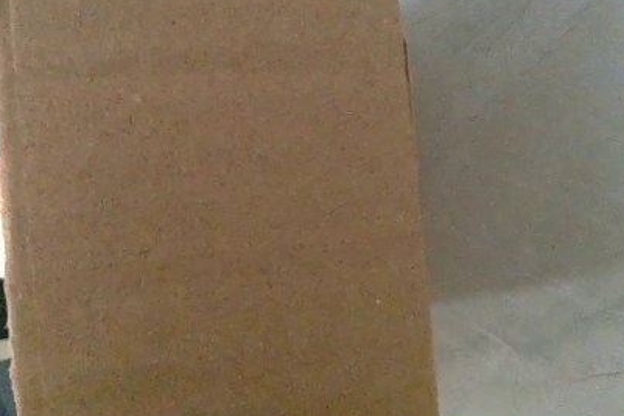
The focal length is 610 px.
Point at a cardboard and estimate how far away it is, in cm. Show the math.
Pixel: (218, 292)
Endpoints: (8, 245), (417, 219)
Size in the image = √((417 − 8)² + (245 − 219)²) = 410 px
Physical size ≈ 5.1 cm
Distance from the camera = focal length × physical size / size in the image = 610 × 5.1 / 410 = 7.6 cm
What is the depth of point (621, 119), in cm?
13.3
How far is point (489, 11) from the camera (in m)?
0.166
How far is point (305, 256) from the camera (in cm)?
7.6
